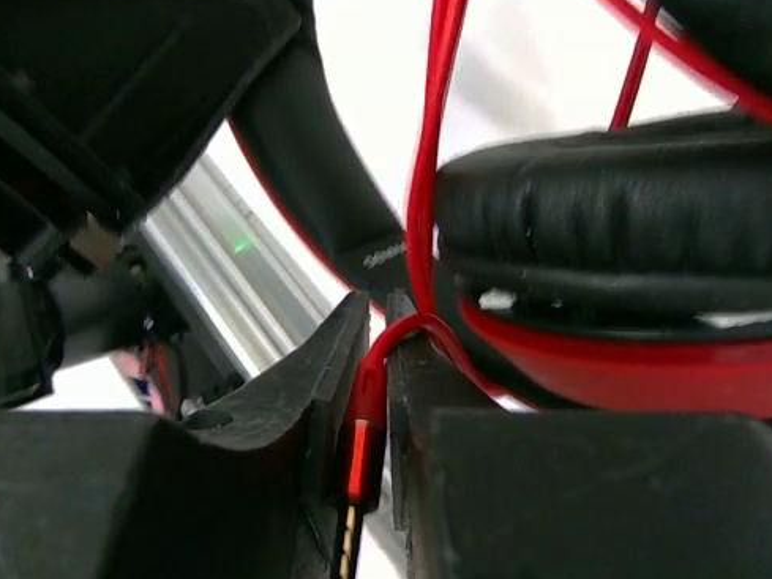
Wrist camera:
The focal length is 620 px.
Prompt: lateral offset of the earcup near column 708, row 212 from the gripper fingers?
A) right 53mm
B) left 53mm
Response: A) right 53mm

